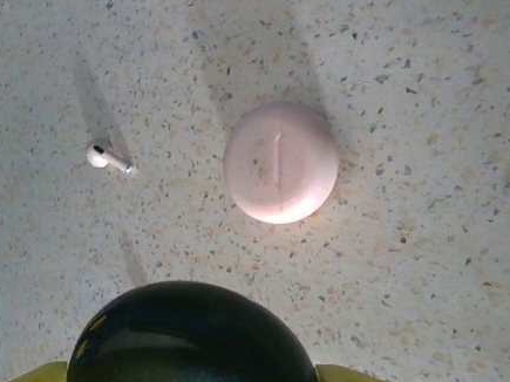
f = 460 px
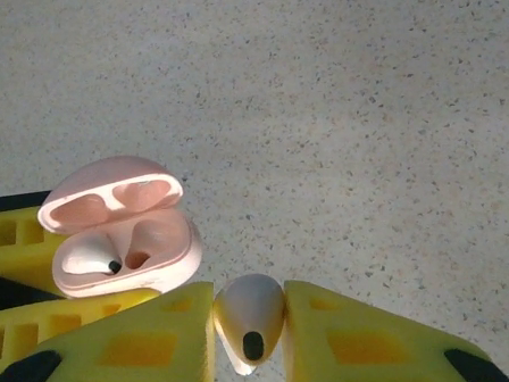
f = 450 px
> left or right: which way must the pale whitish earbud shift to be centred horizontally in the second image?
right
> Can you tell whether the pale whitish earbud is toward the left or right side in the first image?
left
